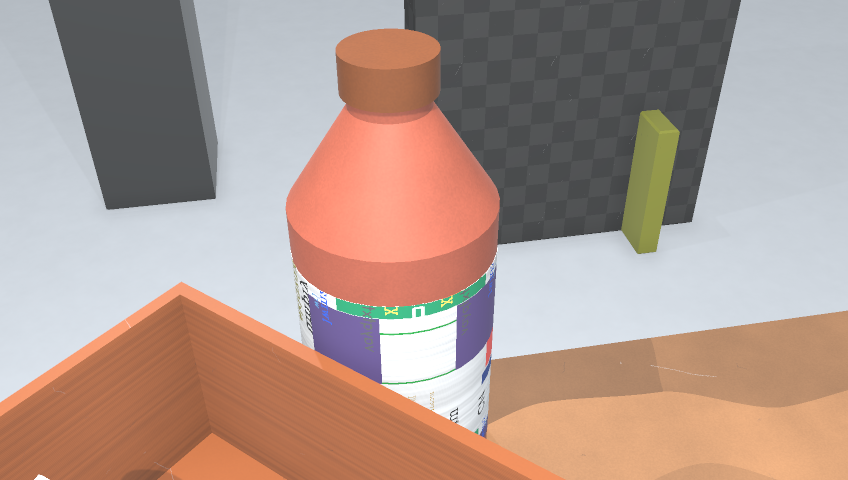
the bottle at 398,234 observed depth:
9 in.
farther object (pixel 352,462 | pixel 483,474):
Pixel 352,462.
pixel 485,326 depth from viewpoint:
11 in.
